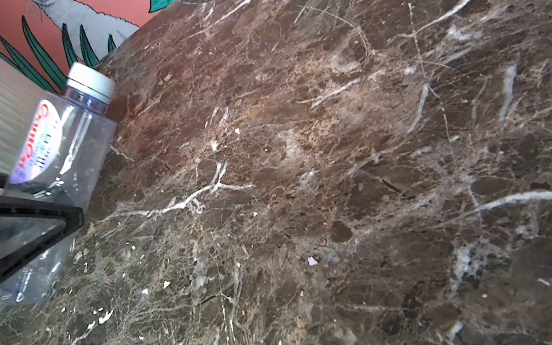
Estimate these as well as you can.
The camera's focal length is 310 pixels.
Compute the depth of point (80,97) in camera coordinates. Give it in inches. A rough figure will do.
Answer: 9 inches
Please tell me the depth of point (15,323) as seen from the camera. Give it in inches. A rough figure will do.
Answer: 15 inches
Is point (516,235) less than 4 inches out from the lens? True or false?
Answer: false
